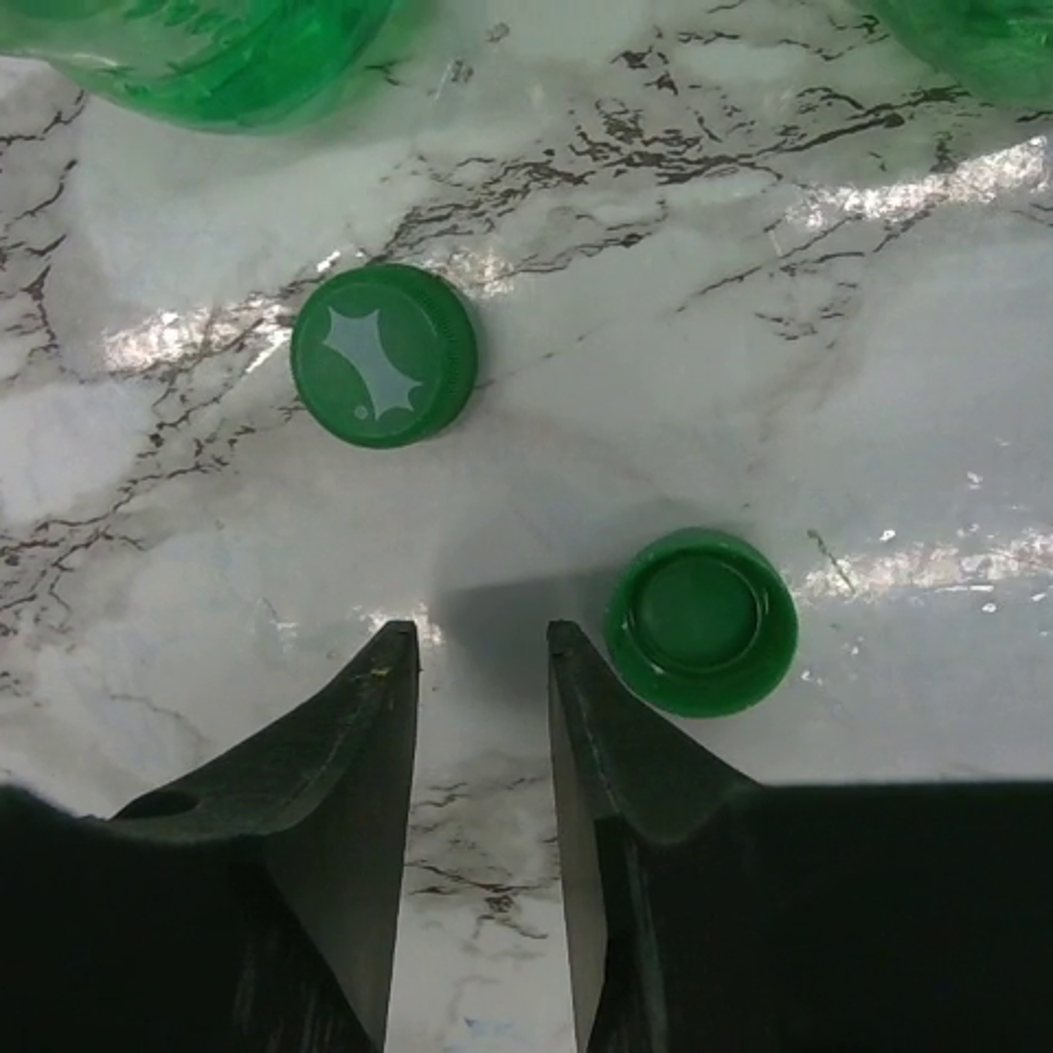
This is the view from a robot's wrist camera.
- width of the dark green cap located at column 382, row 338 in scene: 3.0 cm
- estimated depth of the dark green cap located at column 382, row 338: 13.5 cm
